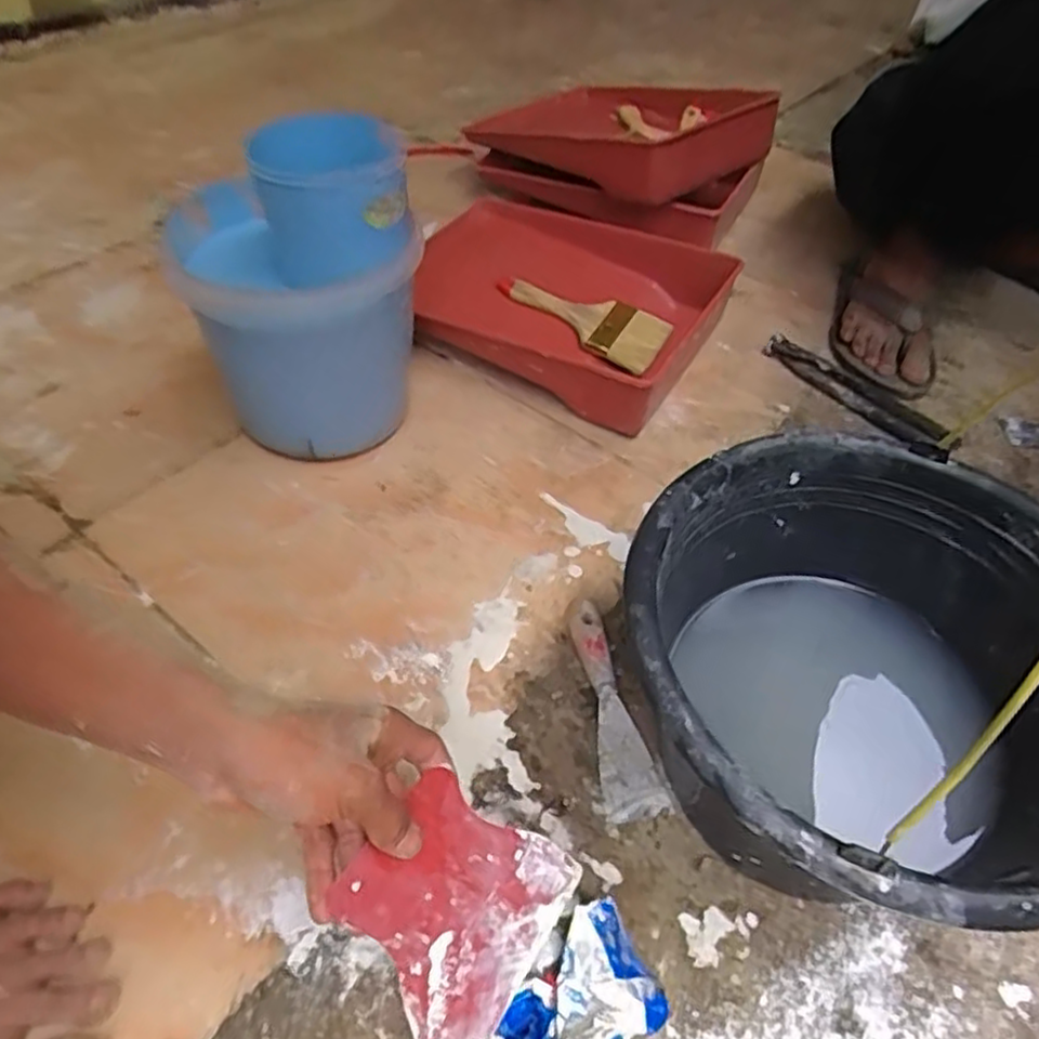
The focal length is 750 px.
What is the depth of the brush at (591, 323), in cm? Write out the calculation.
Edge pixels: (504, 281), (659, 353)
True size parallel to the image plane ≈ 19.6 cm
Apparent size = √((659 - 504)² + (353 - 281)²) = 171 px
Distance = focal length × true size / apparent size = 750 × 19.6 / 171 = 86.0 cm
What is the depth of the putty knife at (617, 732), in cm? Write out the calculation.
Edge pixels: (574, 604), (653, 818)
True size parallel to the image plane ≈ 17.0 cm
Apparent size = √((653 - 574)² + (818 - 604)²) = 228 px
Distance = focal length × true size / apparent size = 750 × 17.0 / 228 = 55.9 cm
